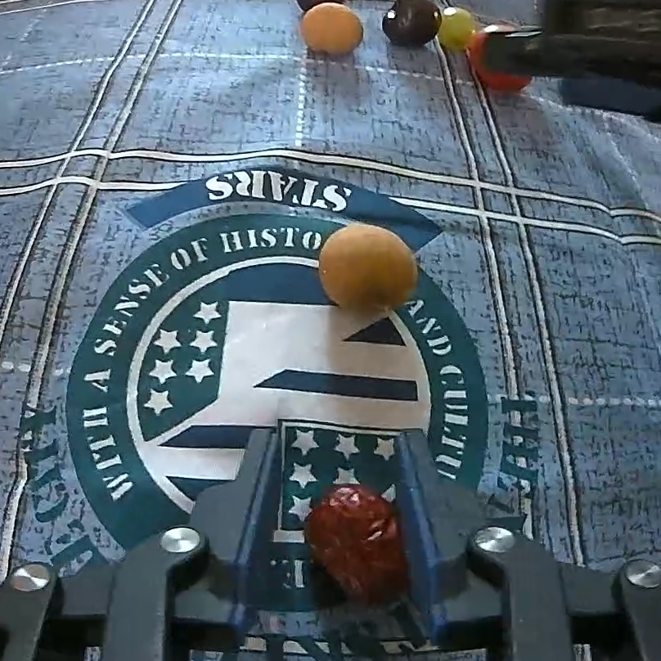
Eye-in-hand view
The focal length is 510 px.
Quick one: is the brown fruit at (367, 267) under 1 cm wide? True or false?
false
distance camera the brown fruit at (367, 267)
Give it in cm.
13.7
